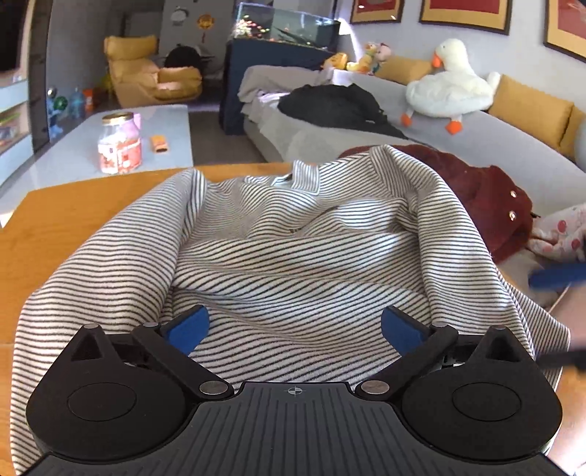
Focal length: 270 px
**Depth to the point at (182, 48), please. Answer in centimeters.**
274.1

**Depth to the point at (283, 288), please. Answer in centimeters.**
17.0

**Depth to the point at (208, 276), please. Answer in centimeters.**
16.2

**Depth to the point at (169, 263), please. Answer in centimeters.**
16.0

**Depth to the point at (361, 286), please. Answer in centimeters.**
18.0

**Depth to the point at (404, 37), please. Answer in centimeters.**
140.6

